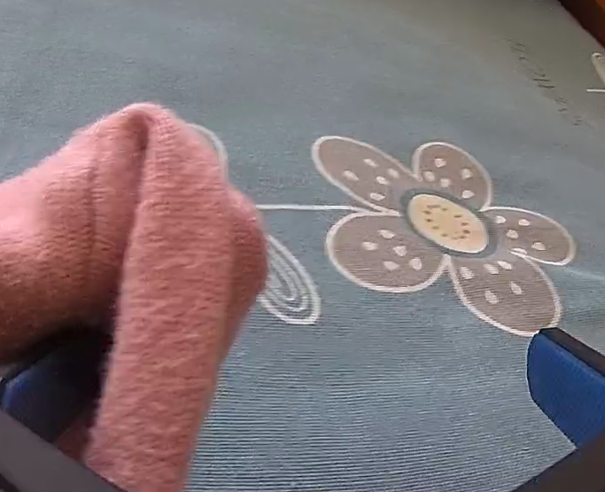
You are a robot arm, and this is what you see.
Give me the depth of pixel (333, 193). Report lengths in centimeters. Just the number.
33.2

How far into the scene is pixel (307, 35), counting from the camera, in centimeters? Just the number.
43.6

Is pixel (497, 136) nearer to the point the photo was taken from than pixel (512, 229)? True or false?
False.

